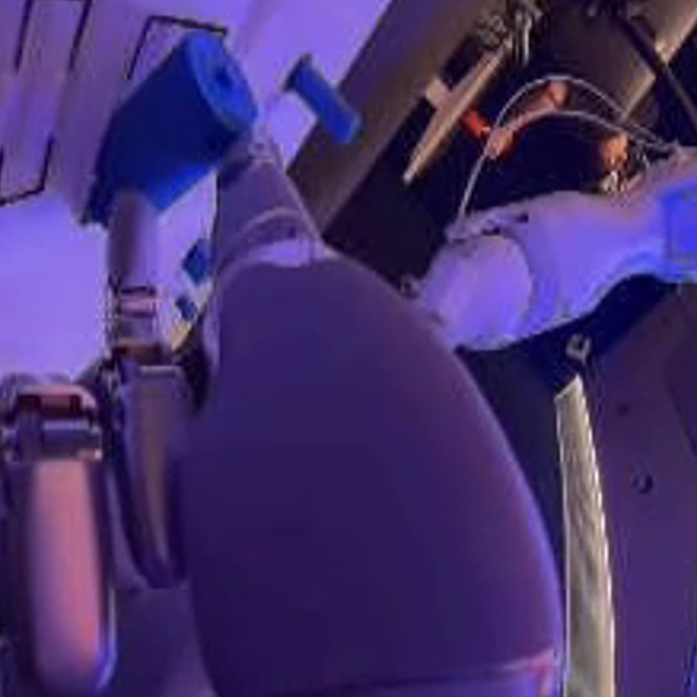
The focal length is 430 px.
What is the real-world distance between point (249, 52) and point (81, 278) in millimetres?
123

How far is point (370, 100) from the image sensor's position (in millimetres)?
429

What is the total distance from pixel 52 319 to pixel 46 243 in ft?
0.187

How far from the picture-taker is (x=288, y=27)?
190mm

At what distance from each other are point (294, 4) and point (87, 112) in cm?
12.3

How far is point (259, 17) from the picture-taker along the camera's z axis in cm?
16.6

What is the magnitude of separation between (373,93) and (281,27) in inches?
10.23

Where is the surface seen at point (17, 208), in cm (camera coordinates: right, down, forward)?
(-11.3, -4.0, 11.5)

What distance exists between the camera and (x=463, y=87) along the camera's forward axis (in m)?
1.517

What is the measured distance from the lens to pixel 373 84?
0.398 meters

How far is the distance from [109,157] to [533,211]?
45.1cm

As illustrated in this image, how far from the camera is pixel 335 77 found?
297 millimetres

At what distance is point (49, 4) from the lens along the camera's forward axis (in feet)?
0.225

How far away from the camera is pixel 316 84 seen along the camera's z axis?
0.213 m

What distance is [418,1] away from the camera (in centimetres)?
34.2

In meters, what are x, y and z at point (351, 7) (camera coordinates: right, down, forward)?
(0.012, -0.167, 0.238)

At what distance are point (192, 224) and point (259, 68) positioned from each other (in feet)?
0.301

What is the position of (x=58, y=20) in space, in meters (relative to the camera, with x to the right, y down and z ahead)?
(-0.065, -0.065, 0.074)
